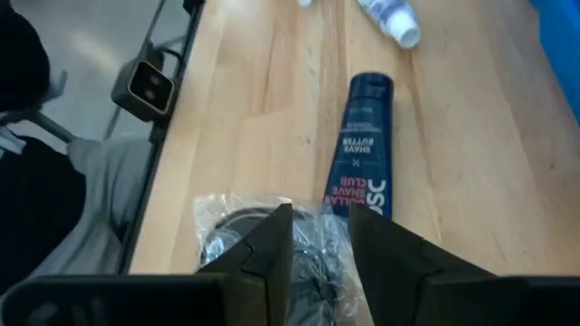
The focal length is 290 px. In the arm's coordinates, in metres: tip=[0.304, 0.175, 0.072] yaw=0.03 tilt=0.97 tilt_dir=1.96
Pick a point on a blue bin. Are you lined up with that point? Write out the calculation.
Blue bin: pixel (555, 39)
Spot straight below the gripper: (367, 253)
Gap right in the picture ~ 0.116 m
Gap up in the picture ~ 0.095 m
Picture right, in the arm's axes = (cos(yaw), sin(yaw)) = (cos(0.03), sin(0.03)) = (1.000, 0.030)
Picture up, in the arm's axes = (-sin(yaw), cos(yaw)) = (-0.030, 1.000)
Move = gap right * picture right + gap up * picture up = 0.116 * (1.000, 0.030) + 0.095 * (-0.030, 1.000) = (0.113, 0.098) m
Target = tip + move = (0.304, 0.175) + (0.113, 0.098) = (0.417, 0.273) m
Distance to move = sqrt(0.113**2 + 0.098**2) = 0.150 m
Lined up (within 0.02 m)? 0.150 >= 0.02, so no
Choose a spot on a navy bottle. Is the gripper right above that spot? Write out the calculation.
Navy bottle: pixel (359, 177)
Spot straight below the gripper: (367, 253)
Gap right in the picture ~ 0.004 m
Gap up in the picture ~ 0.040 m
Picture right, in the arm's axes = (cos(yaw), sin(yaw)) = (cos(0.03), sin(0.03)) = (1.000, 0.030)
Picture up, in the arm's axes = (-sin(yaw), cos(yaw)) = (-0.030, 1.000)
Move = gap right * picture right + gap up * picture up = 0.004 * (1.000, 0.030) + 0.040 * (-0.030, 1.000) = (0.003, 0.040) m
Target = tip + move = (0.304, 0.175) + (0.003, 0.040) = (0.307, 0.215) m
Distance to move = sqrt(0.003**2 + 0.040**2) = 0.040 m
Lined up (within 0.02 m)? 0.040 >= 0.02, so no
